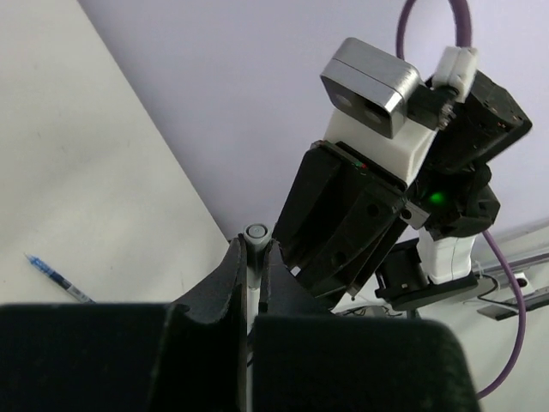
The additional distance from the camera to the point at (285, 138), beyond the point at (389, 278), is 25.6 centimeters.
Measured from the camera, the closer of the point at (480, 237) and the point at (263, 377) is the point at (263, 377).
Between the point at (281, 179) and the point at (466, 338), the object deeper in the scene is the point at (466, 338).
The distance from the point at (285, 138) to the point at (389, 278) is 39.9 centimeters.
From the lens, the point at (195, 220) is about 75.5 centimeters away.
